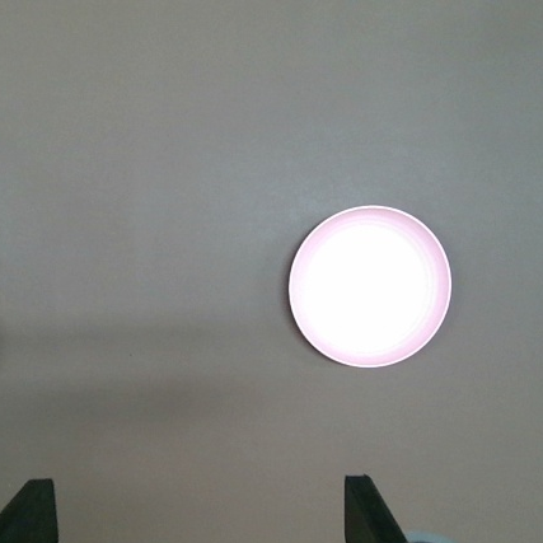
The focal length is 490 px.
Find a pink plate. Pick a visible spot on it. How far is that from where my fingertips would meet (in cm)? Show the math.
Where the fingertips would meet: at (200, 486), depth ≈ 16.4 cm
Pink plate: at (370, 276), depth ≈ 61.1 cm
Forward = object depth − fingertip depth = 61.1 − 16.4 = 44.7 cm
Right of the fingertips ≈ 18.1 cm
Down from the fingertips ≈ -9.8 cm
Straight-line distance = √(forward² + right² + down²) = √(44.7² + 18.1² + (-9.8)²) = 49.2 cm
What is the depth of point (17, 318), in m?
0.63
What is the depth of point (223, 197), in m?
0.61
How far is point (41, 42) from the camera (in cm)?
59.8
